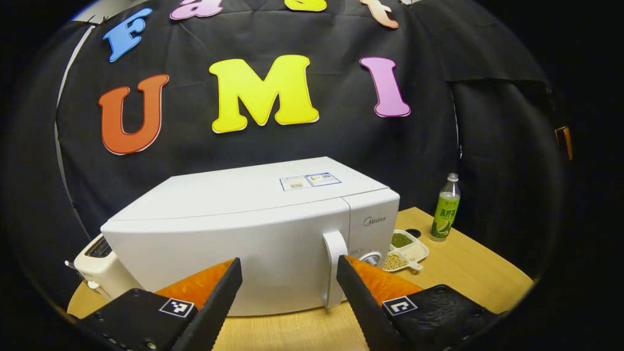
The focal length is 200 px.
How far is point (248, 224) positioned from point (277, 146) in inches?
17.37

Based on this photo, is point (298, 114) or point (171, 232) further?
point (298, 114)

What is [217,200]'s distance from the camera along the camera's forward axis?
21.7cm

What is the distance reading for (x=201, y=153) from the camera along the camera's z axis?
0.507 meters

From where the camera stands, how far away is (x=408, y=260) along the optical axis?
360 millimetres

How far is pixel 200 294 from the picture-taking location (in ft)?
0.251

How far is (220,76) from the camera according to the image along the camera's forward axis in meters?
0.480

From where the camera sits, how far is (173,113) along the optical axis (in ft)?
1.473

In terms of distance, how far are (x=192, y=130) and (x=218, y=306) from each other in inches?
22.10

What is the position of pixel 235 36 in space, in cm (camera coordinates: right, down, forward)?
(-24.1, -53.9, 45.6)

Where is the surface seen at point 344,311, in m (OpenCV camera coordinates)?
(0.065, 0.268, 0.258)

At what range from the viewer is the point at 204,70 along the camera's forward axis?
0.455 m

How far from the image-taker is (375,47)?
60.0cm

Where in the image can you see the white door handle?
(334,267)

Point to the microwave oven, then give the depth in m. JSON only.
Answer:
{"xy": [263, 230], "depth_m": 0.175}

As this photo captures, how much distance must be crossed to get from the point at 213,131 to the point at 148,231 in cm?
44.5

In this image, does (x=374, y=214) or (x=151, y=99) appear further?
(x=151, y=99)

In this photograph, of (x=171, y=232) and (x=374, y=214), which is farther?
(x=374, y=214)

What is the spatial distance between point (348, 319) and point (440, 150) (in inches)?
30.31
